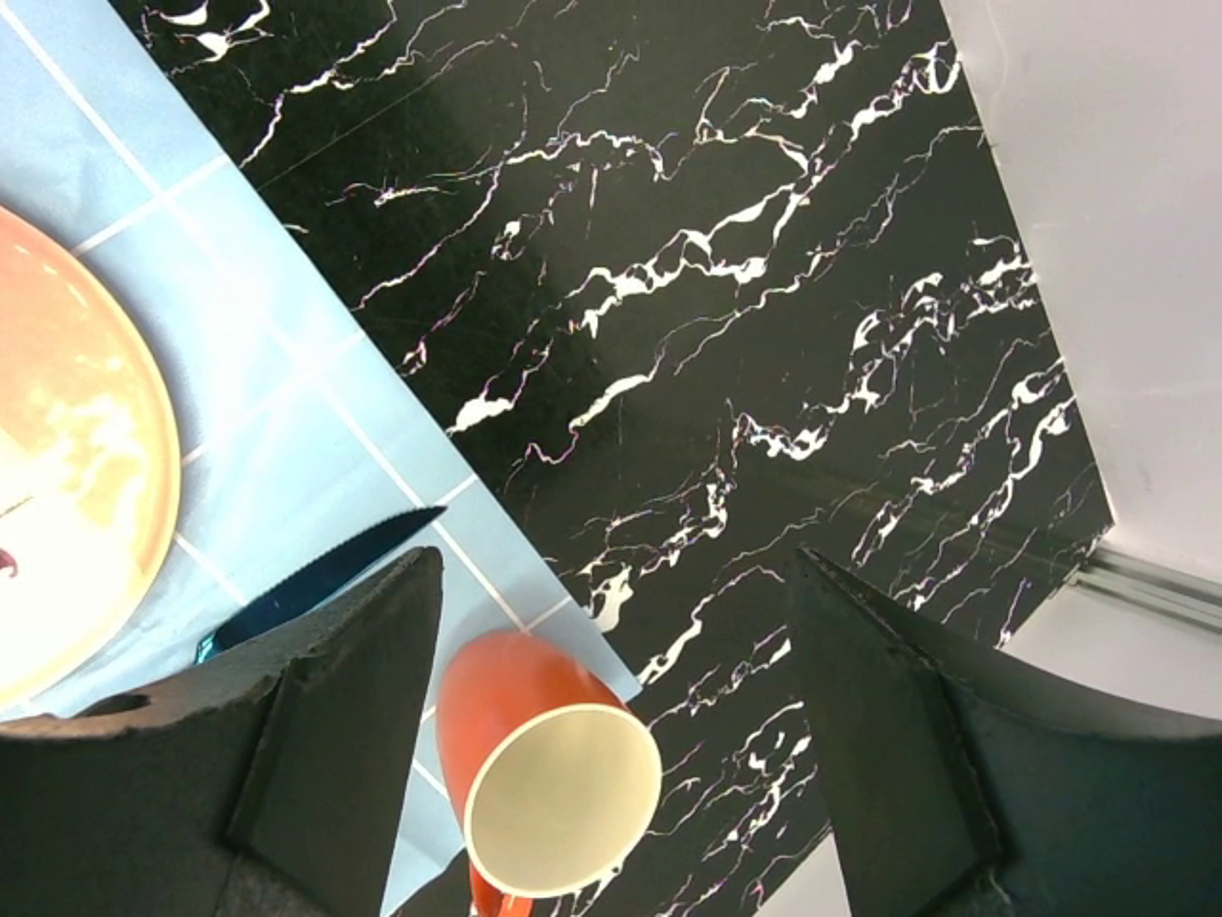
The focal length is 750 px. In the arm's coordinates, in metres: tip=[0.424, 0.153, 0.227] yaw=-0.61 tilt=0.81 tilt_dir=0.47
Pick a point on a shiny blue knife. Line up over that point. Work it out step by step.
Shiny blue knife: at (333, 572)
Spot straight below the gripper: (408, 435)
Gap right in the picture ≈ -0.036 m
Gap up in the picture ≈ -0.059 m
Picture right, in the arm's axes = (cos(yaw), sin(yaw)) = (cos(-0.61), sin(-0.61)) = (0.820, -0.573)
Picture up, in the arm's axes = (-sin(yaw), cos(yaw)) = (0.573, 0.820)
Move = gap right × picture right + gap up × picture up = -0.036 × (0.820, -0.573) + (-0.059) × (0.573, 0.820) = (-0.063, -0.028) m
Goal = tip + move = (0.424, 0.153) + (-0.063, -0.028) = (0.361, 0.125) m
Distance to move = √((-0.063)² + (-0.028)²) = 0.069 m
Already lined up (within 0.02 m)? 0.069 ≥ 0.02, so no
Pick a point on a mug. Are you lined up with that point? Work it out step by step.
Mug: at (548, 765)
Spot straight below the gripper: (408, 435)
Gap right in the picture ≈ 0.045 m
Gap up in the picture ≈ -0.149 m
Picture right, in the arm's axes = (cos(yaw), sin(yaw)) = (cos(-0.61), sin(-0.61)) = (0.820, -0.573)
Picture up, in the arm's axes = (-sin(yaw), cos(yaw)) = (0.573, 0.820)
Move = gap right × picture right + gap up × picture up = 0.045 × (0.820, -0.573) + (-0.149) × (0.573, 0.820) = (-0.048, -0.148) m
Goal = tip + move = (0.424, 0.153) + (-0.048, -0.148) = (0.376, 0.005) m
Distance to move = √((-0.048)² + (-0.148)²) = 0.156 m
Lined up (within 0.02 m)? 0.156 ≥ 0.02, so no
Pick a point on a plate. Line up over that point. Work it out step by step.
Plate: at (90, 467)
Spot straight below the gripper: (408, 435)
Gap right in the picture ≈ -0.120 m
Gap up in the picture ≈ -0.002 m
Picture right, in the arm's axes = (cos(yaw), sin(yaw)) = (cos(-0.61), sin(-0.61)) = (0.820, -0.573)
Picture up, in the arm's axes = (-sin(yaw), cos(yaw)) = (0.573, 0.820)
Move = gap right × picture right + gap up × picture up = -0.120 × (0.820, -0.573) + (-0.002) × (0.573, 0.820) = (-0.100, 0.067) m
Goal = tip + move = (0.424, 0.153) + (-0.100, 0.067) = (0.324, 0.220) m
Distance to move = √((-0.100)² + 0.067²) = 0.120 m
Already lined up (within 0.02 m)? 0.120 ≥ 0.02, so no
